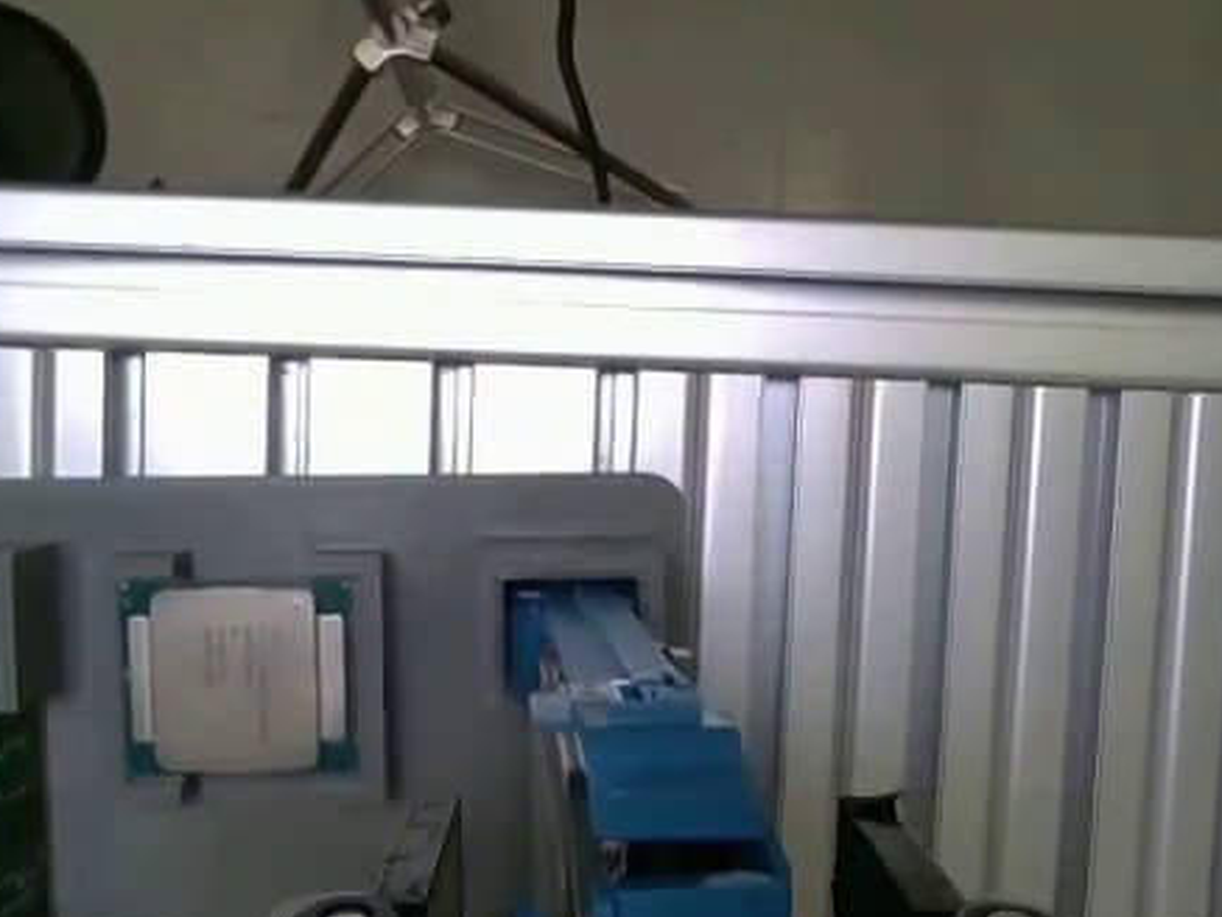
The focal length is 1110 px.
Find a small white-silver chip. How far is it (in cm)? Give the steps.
Pixel: (236, 652)
Opposite edges: (233, 588), (233, 773)
Span in pixels = 773 - 588 = 185 px
Real span ≈ 4.2 cm
Distance from the camera = focal length * real span / span in pixels = 1110 * 4.2 / 185 = 25.2 cm
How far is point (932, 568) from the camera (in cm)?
27.6
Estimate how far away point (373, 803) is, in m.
0.261
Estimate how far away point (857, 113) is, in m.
1.072
